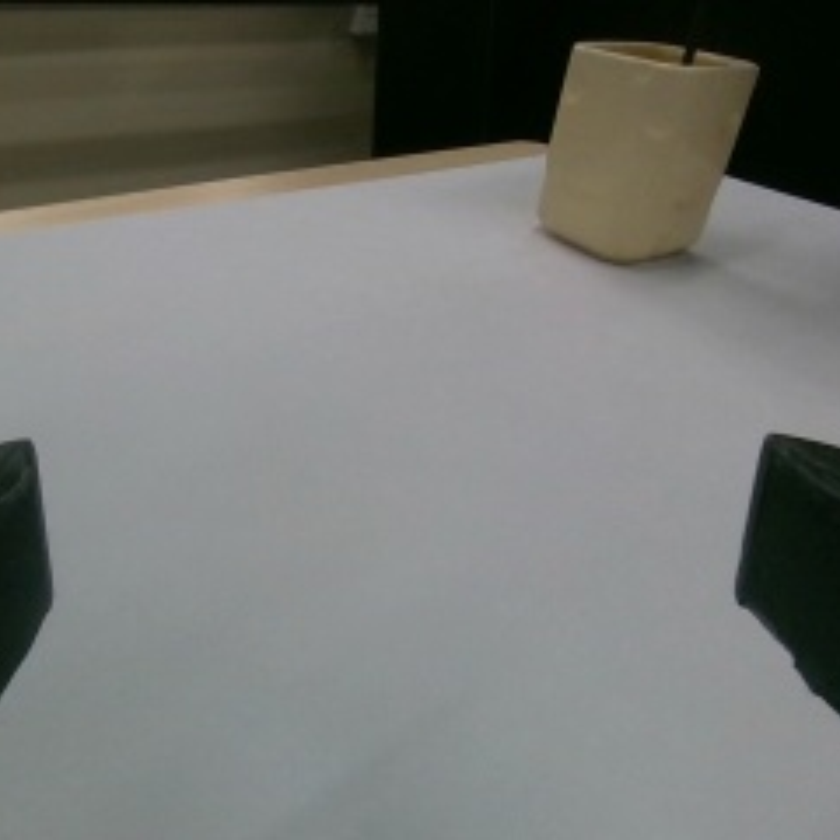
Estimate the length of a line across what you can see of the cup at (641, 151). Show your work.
Actual span: about 9.8 cm
Opposite edges: (553, 130), (723, 172)
Span in the image = sqrt((723 - 553)^2 + (172 - 130)^2) = 175 px
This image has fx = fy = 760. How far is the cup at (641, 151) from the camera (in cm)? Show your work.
Depth = focal length * actual span / span in the image = 760 * 9.8 / 175 = 42.6 cm
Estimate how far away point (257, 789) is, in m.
0.17
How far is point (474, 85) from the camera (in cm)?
132.3
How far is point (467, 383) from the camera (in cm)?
32.1
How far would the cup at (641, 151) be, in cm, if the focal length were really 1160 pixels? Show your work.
Depth = focal length * actual span / span in the image = 1160 * 9.8 / 175 = 65.0 cm
